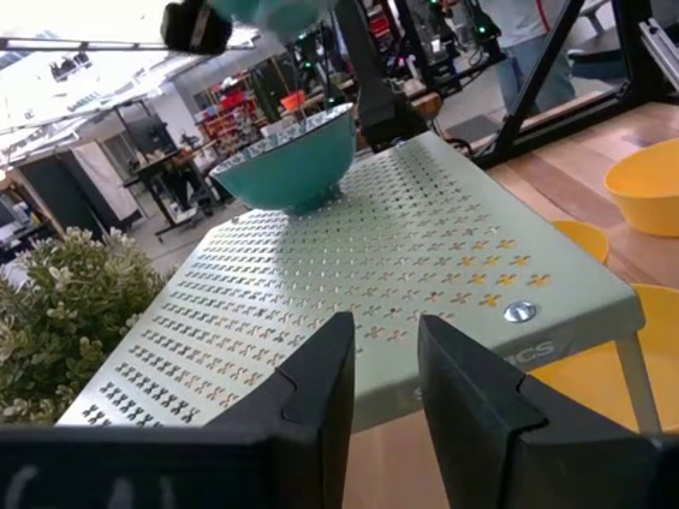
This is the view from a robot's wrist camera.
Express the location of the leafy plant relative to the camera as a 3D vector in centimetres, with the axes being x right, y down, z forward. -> (-21.6, 5.0, 30.9)
